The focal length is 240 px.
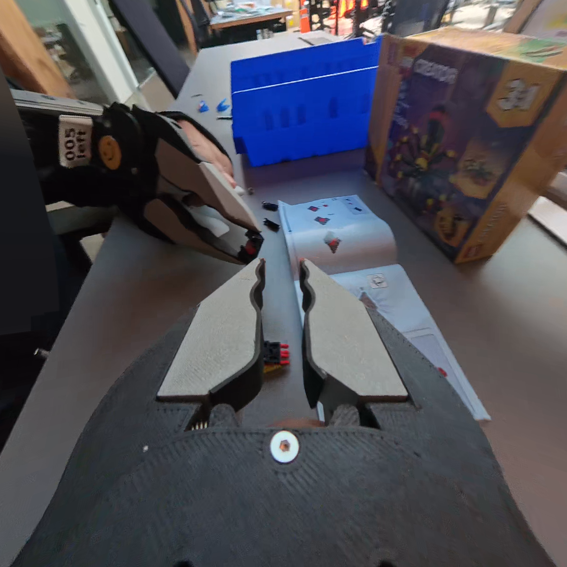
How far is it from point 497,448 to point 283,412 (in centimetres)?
12.9

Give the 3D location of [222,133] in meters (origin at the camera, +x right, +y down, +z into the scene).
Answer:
(-0.129, -0.315, 0.499)

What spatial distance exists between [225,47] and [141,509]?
6.151ft

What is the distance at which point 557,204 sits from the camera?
0.187m

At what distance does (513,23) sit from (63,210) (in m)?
0.684

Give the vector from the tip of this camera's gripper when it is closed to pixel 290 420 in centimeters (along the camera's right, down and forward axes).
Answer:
(0.5, 10.7, 0.8)

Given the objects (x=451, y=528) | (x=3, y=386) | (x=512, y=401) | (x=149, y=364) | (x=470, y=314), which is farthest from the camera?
(x=3, y=386)

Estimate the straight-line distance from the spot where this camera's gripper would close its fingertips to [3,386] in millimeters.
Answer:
288

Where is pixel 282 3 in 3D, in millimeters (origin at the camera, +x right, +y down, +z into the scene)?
(-19, -5246, 4460)

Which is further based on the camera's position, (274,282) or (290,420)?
(274,282)

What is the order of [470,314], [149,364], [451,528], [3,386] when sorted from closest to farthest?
[451,528] < [149,364] < [470,314] < [3,386]

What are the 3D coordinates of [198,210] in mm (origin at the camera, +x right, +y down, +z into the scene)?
(-101, -87, 282)

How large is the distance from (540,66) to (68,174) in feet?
1.490

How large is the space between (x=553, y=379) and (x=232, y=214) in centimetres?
24.6

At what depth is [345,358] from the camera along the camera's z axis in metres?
0.074

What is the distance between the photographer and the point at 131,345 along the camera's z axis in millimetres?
209

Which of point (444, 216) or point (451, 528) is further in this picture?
point (444, 216)

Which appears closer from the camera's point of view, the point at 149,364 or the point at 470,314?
the point at 149,364

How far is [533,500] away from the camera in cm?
12.5

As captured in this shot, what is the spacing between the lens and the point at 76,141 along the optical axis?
18.5 cm

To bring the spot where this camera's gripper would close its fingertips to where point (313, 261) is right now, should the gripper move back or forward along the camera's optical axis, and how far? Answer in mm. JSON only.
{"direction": "forward", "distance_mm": 77}

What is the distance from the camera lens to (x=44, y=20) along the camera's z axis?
3083mm

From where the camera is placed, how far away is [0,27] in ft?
1.955

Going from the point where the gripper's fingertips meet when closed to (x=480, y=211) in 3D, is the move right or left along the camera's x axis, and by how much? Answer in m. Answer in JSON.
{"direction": "right", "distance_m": 0.153}

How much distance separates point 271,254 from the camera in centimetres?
26.1

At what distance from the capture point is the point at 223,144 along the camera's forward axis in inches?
18.22

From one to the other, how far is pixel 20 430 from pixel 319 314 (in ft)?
0.798
